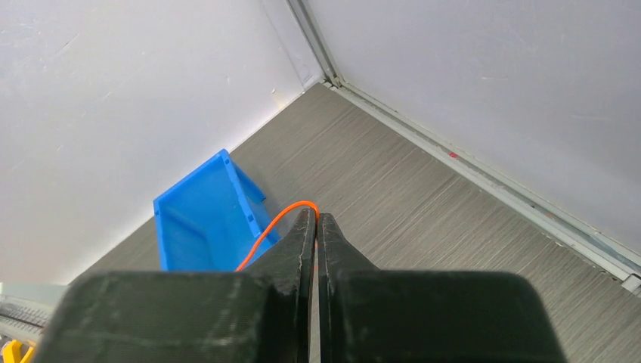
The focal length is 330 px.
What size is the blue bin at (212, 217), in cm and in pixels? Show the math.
Physical size: about 19.1 cm
Opposite edges: (160, 259), (257, 187)
Size in the image = sqrt((257 - 160)^2 + (259 - 187)^2) = 121 px
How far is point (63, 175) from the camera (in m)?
0.607
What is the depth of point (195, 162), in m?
0.727
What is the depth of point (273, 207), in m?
0.581
